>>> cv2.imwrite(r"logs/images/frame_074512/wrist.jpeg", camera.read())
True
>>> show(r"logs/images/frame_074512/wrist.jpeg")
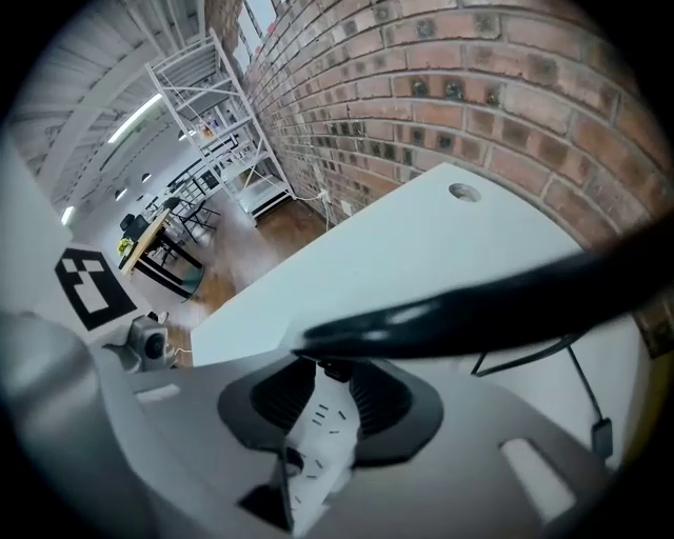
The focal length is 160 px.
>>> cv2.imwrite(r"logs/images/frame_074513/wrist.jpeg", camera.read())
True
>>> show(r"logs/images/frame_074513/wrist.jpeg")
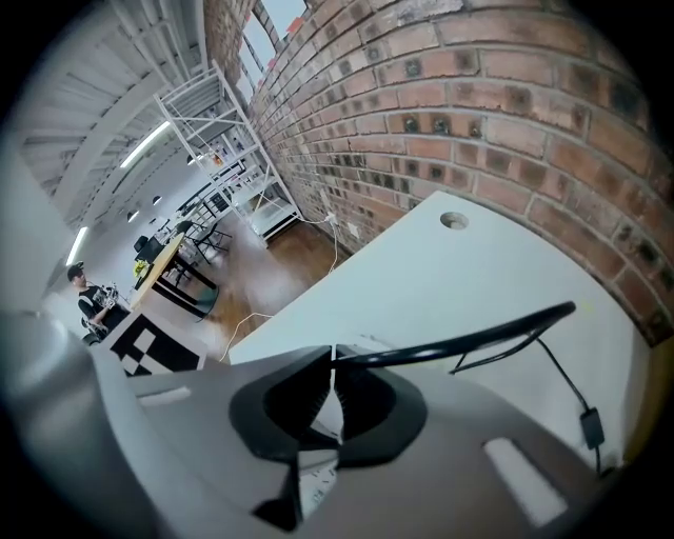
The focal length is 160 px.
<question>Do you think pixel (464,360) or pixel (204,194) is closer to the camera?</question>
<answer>pixel (464,360)</answer>
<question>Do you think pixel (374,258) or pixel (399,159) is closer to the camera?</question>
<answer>pixel (374,258)</answer>
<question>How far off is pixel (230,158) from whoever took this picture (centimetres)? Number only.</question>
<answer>124</answer>
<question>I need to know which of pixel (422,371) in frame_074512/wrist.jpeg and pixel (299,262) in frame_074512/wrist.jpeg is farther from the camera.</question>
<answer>pixel (299,262) in frame_074512/wrist.jpeg</answer>
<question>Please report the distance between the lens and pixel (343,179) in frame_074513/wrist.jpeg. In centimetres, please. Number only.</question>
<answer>69</answer>
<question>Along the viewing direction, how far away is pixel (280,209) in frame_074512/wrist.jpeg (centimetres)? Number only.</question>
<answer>178</answer>
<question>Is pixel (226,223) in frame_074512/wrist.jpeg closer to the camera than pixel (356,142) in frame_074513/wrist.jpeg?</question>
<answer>Nope</answer>
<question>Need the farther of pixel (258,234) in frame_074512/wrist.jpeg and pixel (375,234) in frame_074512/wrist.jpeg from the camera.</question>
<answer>pixel (258,234) in frame_074512/wrist.jpeg</answer>
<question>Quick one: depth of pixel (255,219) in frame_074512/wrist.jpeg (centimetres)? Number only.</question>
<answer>173</answer>
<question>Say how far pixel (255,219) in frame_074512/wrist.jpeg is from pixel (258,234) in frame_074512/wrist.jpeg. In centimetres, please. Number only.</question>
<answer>24</answer>
